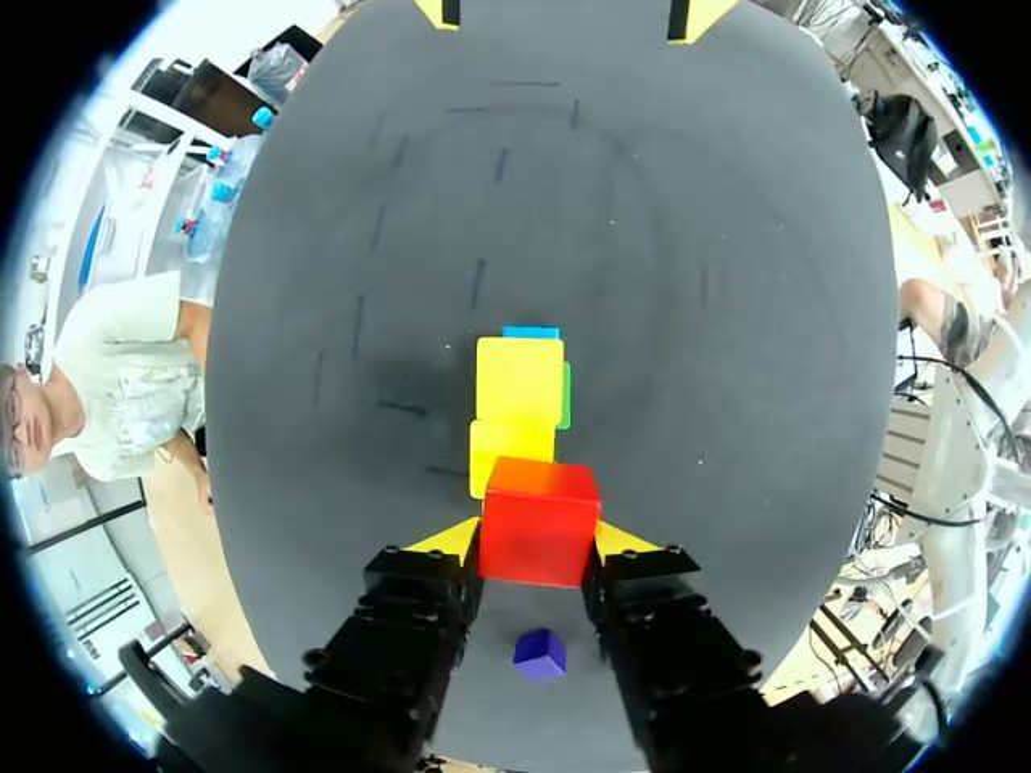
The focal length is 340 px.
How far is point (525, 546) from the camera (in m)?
0.090
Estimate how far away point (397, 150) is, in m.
0.201
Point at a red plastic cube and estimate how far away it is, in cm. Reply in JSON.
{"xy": [542, 506], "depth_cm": 8.9}
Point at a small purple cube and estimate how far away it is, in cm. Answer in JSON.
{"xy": [538, 656], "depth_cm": 19.7}
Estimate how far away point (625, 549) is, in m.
0.081
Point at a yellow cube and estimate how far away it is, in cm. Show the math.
Location: (521, 371)
Endpoints: (475, 378), (562, 383)
Span in pixels = √((562 − 475)² + (383 − 378)²) = 87 px
Actual span ≈ 3.1 cm
Depth = focal length × actual span / span in pixels = 340 × 3.1 / 87 = 12.1 cm
